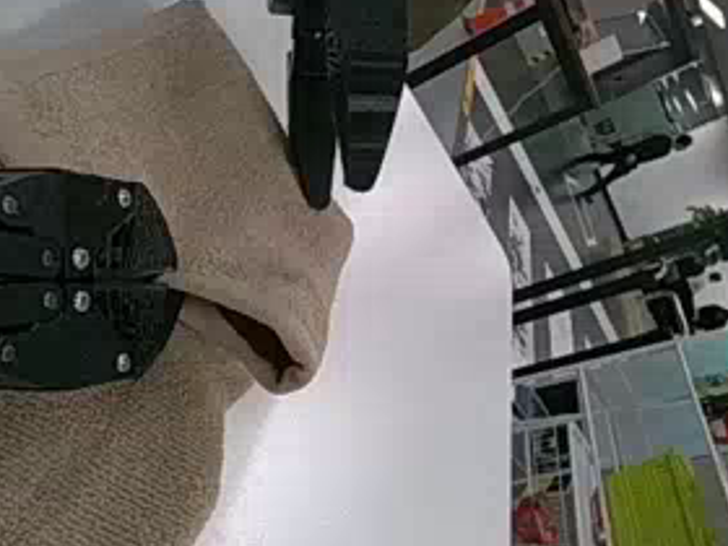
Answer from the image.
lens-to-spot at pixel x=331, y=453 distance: 0.31 m.
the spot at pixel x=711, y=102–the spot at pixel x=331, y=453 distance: 9.53 m.
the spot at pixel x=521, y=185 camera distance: 5.17 m.
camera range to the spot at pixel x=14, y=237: 0.13 m.
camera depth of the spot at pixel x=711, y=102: 8.01 m.
